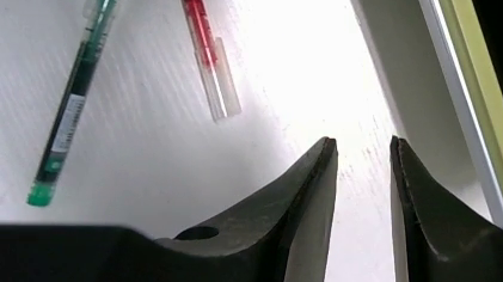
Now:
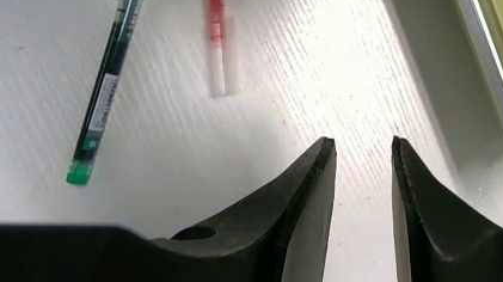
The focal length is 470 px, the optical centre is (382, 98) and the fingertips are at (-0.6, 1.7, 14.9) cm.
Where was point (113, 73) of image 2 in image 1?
[79, 93]
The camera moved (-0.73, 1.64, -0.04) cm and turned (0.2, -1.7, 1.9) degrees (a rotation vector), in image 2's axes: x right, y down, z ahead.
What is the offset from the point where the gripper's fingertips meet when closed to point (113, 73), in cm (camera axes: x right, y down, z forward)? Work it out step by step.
In image 1: (79, 93)
Lens distortion: small
With the camera's turn undone = (79, 93) rotated by (-0.2, 1.7, -1.9) degrees = (98, 104)
Parallax in y = 104 - 73 = 31 px
Pixels from centre = 104 - 98 = 6 px
Depth = (focal length · move down - pixels from centre · move ahead) / parallax = (470 · 1.64 - 6 · (-0.04)) / 31 = (770.8 - (-0.24)) / 31 = 771.04 / 31 = 24.9 cm
Right of the camera ≈ -14.5 cm
Down from the camera ≈ -1.3 cm
From the fingertips = (right, down, depth) - fingertips = (-14.5, -1.3, 24.9) - (-0.6, 1.7, 14.9) = (-13.9, -3.0, 10.0) cm
Would the fingertips close on that exact spot? no
